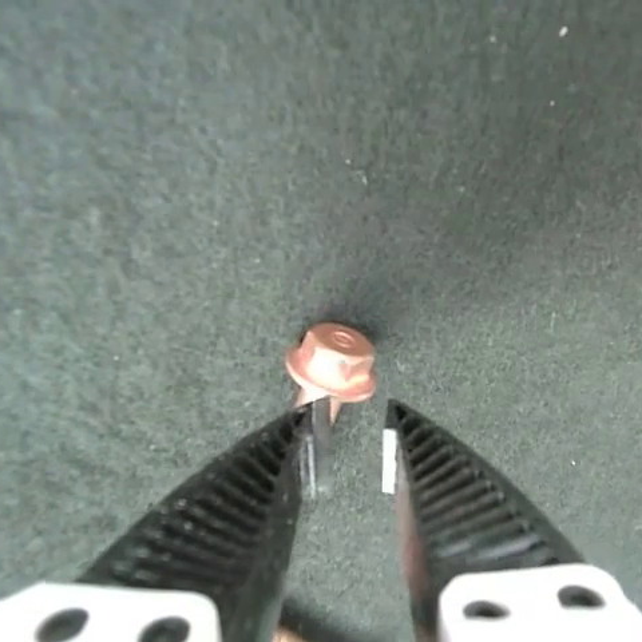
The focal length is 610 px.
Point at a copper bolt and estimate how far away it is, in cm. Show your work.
Pixel: (331, 364)
Endpoints: (286, 369), (375, 369)
Apparent size = 375 - 286 = 89 px
Actual size ~ 2.0 cm
Distance from the camera = focal length * actual size / apparent size = 610 * 2.0 / 89 = 13.7 cm
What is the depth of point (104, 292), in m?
0.124
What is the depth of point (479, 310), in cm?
15.4
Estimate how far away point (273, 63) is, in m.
0.112
